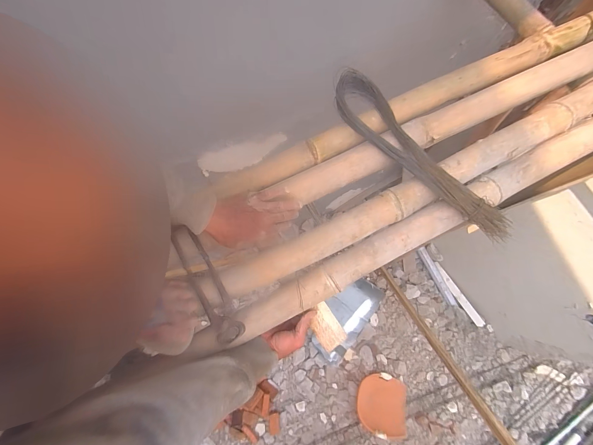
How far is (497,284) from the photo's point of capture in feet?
6.035

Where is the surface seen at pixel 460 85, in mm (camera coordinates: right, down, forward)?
(327, -274, 550)

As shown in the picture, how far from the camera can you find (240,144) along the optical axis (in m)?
1.011

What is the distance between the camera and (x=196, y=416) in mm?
358

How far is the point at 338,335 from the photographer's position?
540 mm

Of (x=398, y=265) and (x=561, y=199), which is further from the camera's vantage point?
(x=398, y=265)

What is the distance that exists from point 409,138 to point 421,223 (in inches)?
6.45

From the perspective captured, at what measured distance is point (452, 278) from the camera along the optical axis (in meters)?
2.186

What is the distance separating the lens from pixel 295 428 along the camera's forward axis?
2.035 metres

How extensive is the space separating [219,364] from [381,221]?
367 mm

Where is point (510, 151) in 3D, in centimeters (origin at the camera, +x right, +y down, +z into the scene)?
(40.2, -13.3, 51.7)

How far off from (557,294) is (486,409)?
752 mm

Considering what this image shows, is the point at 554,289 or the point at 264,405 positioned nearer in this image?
the point at 554,289

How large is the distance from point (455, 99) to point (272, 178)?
16.22 inches

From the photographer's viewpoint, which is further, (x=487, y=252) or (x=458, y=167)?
(x=487, y=252)

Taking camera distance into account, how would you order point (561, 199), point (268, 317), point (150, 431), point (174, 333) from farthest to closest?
1. point (561, 199)
2. point (268, 317)
3. point (174, 333)
4. point (150, 431)

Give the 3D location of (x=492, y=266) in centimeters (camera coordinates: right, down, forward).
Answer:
(130.4, 29.4, 183.1)

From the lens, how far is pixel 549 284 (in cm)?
148.6

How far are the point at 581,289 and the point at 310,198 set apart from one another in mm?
1612

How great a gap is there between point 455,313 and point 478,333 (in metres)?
0.191

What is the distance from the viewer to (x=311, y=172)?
0.543 meters

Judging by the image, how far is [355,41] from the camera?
803 millimetres

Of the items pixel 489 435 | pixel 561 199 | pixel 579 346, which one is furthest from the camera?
pixel 489 435
